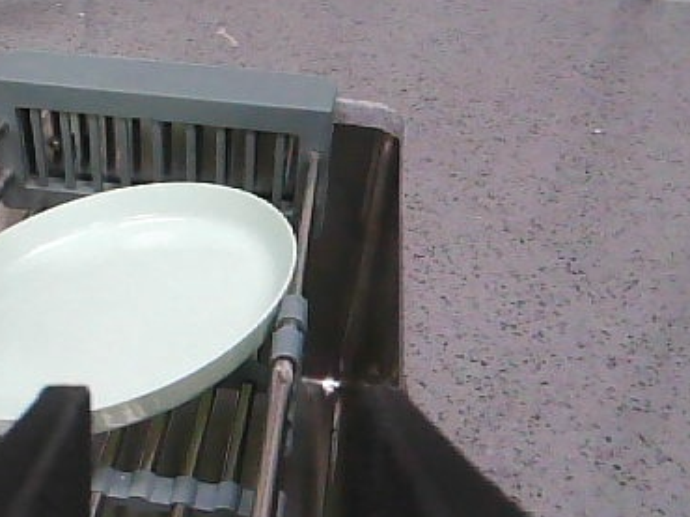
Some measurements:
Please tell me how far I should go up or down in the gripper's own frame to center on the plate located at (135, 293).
down: 5.0 in
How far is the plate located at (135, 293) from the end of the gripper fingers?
about 13.0 in
